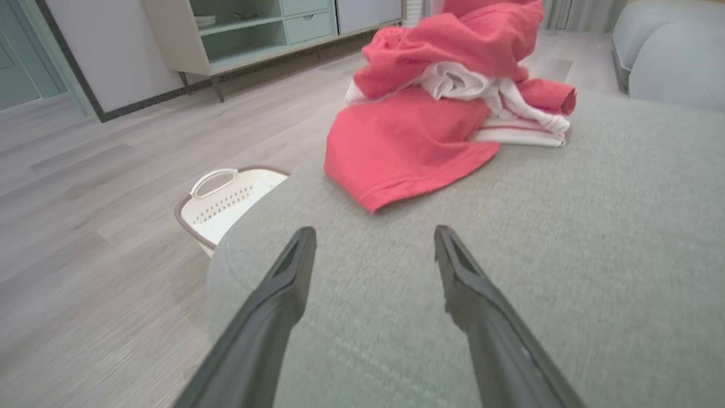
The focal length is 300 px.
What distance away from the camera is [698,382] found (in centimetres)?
11.8

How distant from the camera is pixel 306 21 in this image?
186.6 cm

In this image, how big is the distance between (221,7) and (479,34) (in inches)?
73.04

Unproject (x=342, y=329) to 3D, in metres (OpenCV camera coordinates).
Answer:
(-0.011, 0.071, 0.168)

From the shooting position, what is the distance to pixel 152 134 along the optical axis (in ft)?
4.346

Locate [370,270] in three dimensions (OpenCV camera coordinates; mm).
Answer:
(5, 43, 193)

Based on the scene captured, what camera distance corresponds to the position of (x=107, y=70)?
1451 mm

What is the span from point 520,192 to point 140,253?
85.4 cm

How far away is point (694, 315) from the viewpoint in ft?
0.451

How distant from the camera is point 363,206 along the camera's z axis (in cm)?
22.4

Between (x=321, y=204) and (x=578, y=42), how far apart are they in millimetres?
3062

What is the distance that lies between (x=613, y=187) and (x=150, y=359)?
2.330ft

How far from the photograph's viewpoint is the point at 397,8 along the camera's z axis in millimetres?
2592

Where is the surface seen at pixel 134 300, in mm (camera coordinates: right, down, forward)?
(-480, 203, 630)

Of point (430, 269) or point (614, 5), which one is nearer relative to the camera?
point (430, 269)

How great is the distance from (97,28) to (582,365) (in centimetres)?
200.4

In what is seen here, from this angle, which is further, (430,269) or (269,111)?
(269,111)

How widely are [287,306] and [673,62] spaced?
1.162m

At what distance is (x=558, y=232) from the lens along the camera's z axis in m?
0.188

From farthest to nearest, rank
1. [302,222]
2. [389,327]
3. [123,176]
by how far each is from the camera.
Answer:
[123,176], [302,222], [389,327]

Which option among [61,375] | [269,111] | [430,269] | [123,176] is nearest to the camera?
[430,269]

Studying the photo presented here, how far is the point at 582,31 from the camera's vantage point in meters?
2.725

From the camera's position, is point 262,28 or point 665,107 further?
point 262,28
